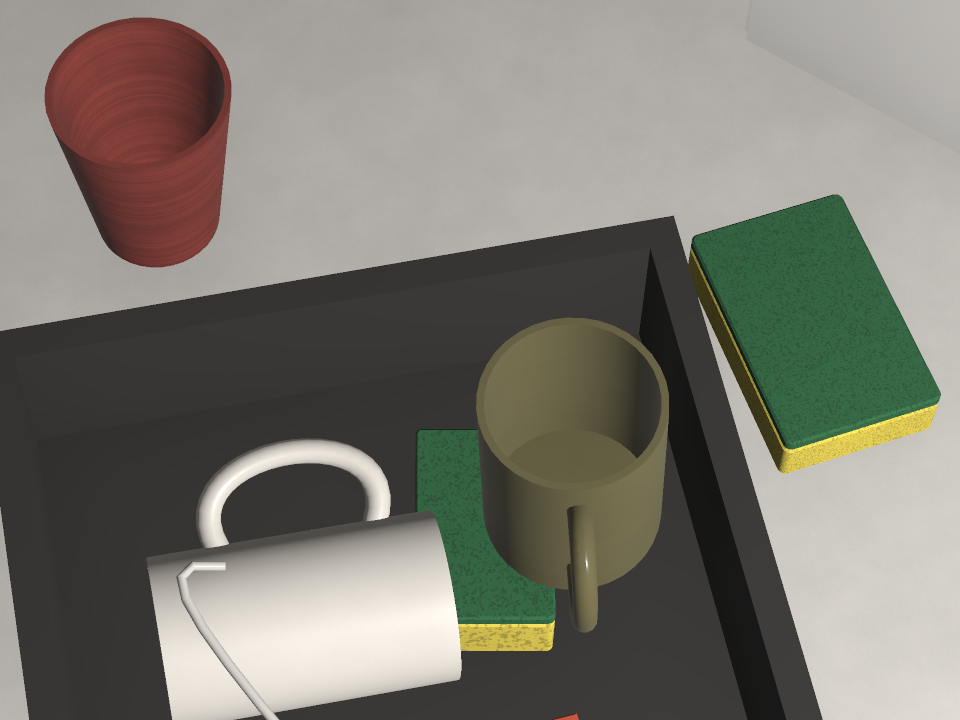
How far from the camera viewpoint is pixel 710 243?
118.6 cm

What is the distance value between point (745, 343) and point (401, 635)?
0.23 m

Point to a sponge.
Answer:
(812,333)

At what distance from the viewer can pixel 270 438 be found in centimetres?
116.3

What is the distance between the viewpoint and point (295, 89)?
4.137 feet

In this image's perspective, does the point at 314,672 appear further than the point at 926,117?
No

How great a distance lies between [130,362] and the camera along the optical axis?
112.2 cm

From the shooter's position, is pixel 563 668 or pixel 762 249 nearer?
pixel 563 668

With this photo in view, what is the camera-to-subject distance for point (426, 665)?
1026mm

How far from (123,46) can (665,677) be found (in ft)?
1.20

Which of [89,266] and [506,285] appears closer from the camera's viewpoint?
[506,285]

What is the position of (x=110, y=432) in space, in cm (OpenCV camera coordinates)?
(-16.3, 3.2, 116.3)

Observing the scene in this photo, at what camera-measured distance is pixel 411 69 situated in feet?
4.16

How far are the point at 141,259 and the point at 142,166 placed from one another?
91mm

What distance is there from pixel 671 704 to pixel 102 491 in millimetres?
263

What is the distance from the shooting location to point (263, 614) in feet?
3.31

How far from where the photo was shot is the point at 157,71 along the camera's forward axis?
46.55 inches

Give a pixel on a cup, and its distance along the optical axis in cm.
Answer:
(144, 118), 120.6 cm

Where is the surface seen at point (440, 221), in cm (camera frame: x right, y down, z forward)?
(-1.8, -6.4, 122.5)
